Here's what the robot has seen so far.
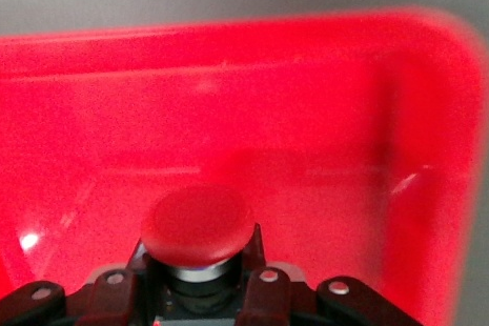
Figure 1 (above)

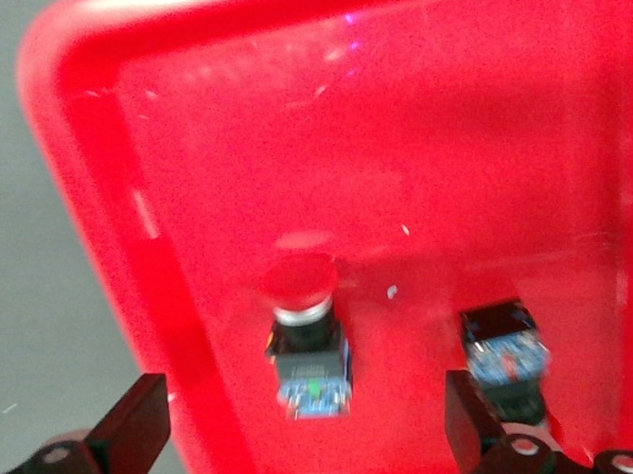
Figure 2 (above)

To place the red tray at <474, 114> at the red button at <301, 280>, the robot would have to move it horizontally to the left in the image.
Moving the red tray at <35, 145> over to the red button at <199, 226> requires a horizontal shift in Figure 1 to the right.
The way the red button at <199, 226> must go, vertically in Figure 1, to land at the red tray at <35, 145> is up.
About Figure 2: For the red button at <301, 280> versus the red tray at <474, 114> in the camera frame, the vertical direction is down.
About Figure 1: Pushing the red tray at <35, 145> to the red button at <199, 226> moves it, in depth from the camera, closer
